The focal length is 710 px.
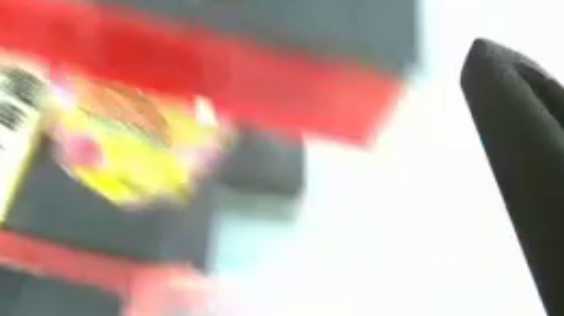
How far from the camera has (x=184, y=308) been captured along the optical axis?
0.452 m

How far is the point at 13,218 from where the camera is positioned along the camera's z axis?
2.059 feet

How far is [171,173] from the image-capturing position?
2.030 ft

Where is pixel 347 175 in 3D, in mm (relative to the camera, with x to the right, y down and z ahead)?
(109, 32, 1368)

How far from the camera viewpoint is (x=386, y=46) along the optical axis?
306 millimetres

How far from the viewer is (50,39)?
27.9 cm

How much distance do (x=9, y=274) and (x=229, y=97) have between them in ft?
2.523

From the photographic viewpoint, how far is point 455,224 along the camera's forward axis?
1393mm

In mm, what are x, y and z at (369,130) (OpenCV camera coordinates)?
(35, -12, 318)

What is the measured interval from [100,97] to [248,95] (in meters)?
0.295

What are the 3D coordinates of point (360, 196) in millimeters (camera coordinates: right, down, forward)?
(131, 71, 1361)

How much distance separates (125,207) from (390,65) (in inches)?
16.32

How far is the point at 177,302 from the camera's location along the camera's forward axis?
446 mm

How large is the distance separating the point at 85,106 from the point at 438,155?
0.980 metres

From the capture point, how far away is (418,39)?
313 mm

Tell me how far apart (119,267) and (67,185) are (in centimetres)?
9.1

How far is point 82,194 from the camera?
65.4cm

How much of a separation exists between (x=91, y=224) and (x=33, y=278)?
37.4cm
